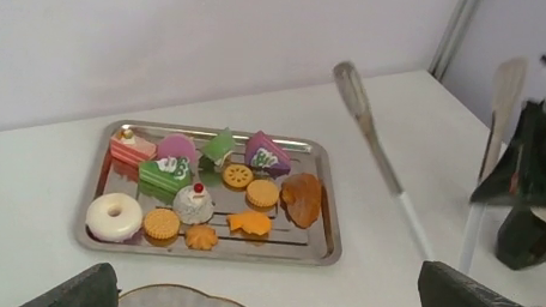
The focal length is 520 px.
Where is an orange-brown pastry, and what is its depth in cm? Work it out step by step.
Location: (302, 186)
Endpoints: (283, 200), (321, 200)
Apparent size = 321 - 283 = 38 px
Physical size: about 5.6 cm
Depth = focal length * physical size / apparent size = 520 * 5.6 / 38 = 76.6 cm
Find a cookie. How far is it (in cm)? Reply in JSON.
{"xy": [161, 223], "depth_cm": 67.7}
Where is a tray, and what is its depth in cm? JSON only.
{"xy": [295, 246], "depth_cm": 70.4}
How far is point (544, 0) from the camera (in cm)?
88.2
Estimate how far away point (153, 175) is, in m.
0.715
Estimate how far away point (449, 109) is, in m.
1.007
